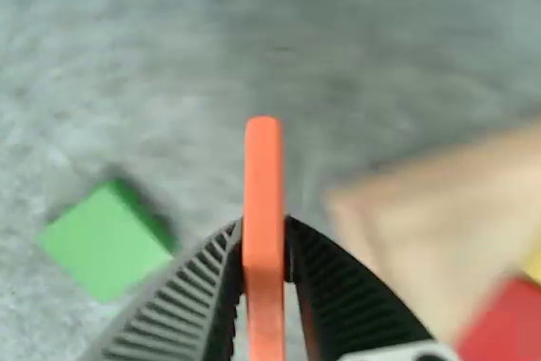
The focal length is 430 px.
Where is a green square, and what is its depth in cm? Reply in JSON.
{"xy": [106, 241], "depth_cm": 15.2}
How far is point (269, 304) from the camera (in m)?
0.112
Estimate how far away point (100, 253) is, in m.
0.154
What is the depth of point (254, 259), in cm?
10.8
